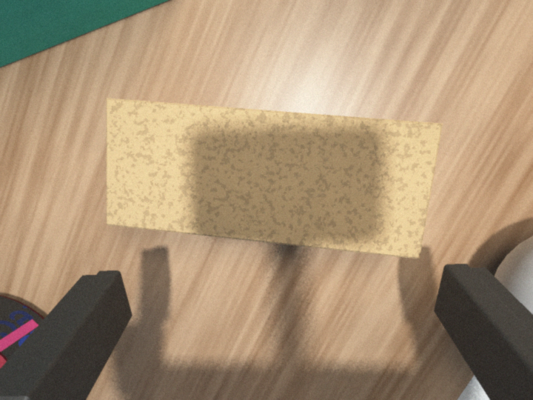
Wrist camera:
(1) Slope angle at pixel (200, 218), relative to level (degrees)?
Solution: 0 deg
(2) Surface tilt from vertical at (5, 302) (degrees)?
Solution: 1 deg
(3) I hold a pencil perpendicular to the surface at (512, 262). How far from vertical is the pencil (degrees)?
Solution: 76 deg
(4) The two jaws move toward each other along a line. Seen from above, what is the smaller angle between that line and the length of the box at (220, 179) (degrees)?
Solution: 7 deg
